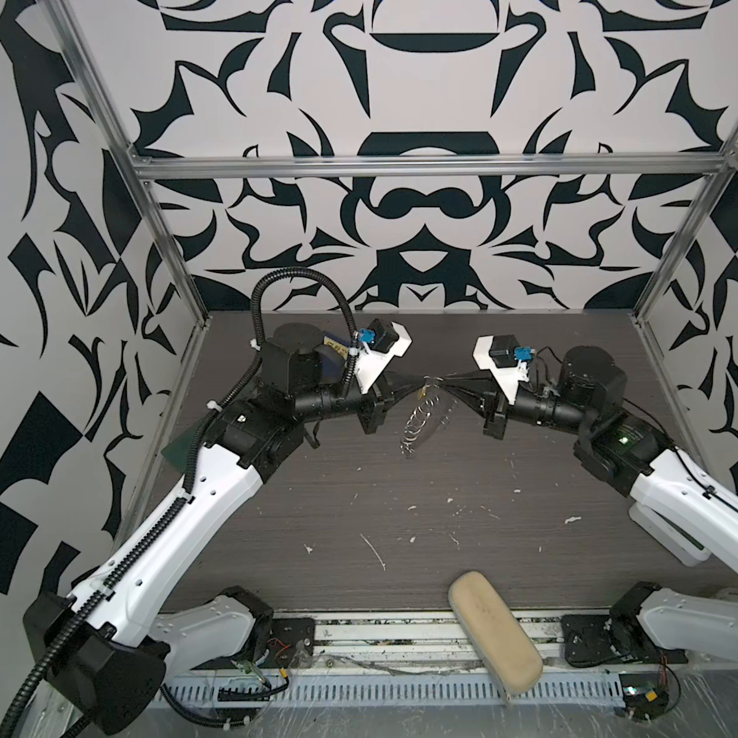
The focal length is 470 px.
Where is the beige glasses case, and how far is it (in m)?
(515, 662), 0.702 m
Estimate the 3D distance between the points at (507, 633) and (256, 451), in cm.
52.9
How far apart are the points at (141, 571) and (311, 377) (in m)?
0.24
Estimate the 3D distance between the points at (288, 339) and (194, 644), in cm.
36.9
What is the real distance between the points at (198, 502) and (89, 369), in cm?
56.2
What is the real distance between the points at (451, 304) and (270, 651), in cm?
87.4
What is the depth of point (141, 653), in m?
0.41
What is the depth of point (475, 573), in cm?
79.3
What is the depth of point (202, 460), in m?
0.48
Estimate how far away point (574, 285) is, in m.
1.21
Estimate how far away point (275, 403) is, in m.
0.53
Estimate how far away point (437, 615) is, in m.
0.79
